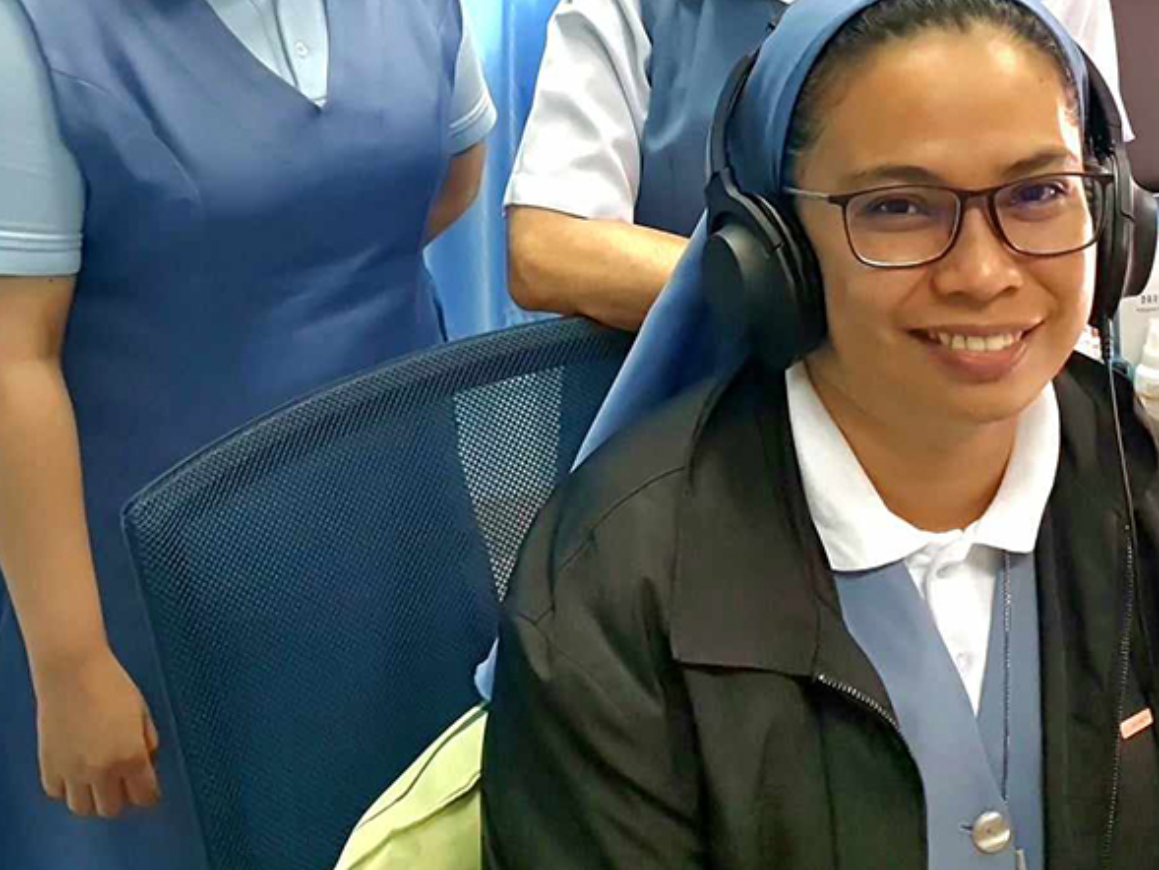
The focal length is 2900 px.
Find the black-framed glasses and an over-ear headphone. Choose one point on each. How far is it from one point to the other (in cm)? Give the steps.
Black-framed glasses: at (943, 207), depth ≈ 132.6 cm
Over-ear headphone: at (790, 268), depth ≈ 132.4 cm
Offset across the image ≈ 7.5 cm
Depth offset = 132.6 - 132.4 = 0.2 cm
Total distance = sqrt(offset across the image^2 + depth offset^2) = sqrt(7.5^2 + 0.2^2) = 7.5 cm
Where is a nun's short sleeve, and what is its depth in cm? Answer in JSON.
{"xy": [0, 152], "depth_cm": 159.3}
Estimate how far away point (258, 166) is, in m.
1.658
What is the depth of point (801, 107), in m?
1.347
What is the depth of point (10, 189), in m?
1.594
